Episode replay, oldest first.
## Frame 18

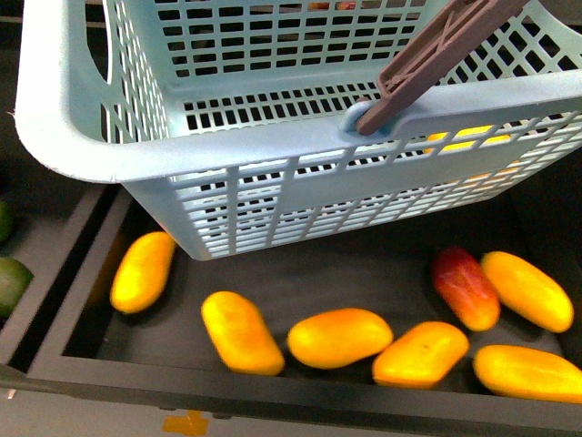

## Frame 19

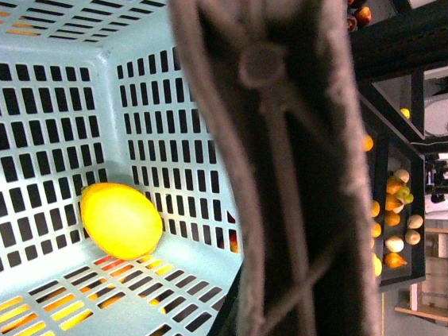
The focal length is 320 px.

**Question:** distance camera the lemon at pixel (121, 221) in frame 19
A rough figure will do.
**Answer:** Around 29 centimetres.

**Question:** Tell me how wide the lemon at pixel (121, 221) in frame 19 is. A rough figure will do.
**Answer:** Around 9 centimetres.

